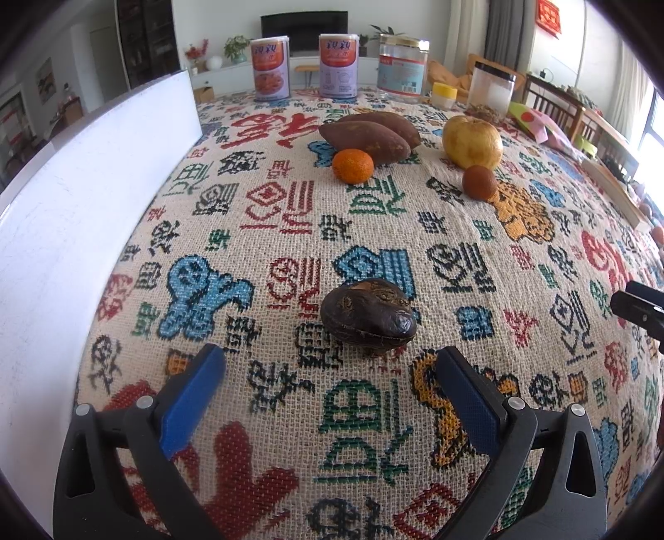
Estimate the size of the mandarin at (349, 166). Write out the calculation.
True size ≈ 3.2 cm
Endpoints: (331, 166), (374, 166)
Apparent size = 374 - 331 = 43 px
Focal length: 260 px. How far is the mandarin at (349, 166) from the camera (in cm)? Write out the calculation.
Distance from the camera = focal length × true size / apparent size = 260 × 3.2 / 43 = 19.3 cm
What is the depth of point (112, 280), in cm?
13.6
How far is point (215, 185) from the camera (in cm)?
19.4
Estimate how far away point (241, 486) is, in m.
0.075
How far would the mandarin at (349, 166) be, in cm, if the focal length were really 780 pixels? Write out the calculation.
Distance from the camera = focal length × true size / apparent size = 780 × 3.2 / 43 = 58.0 cm
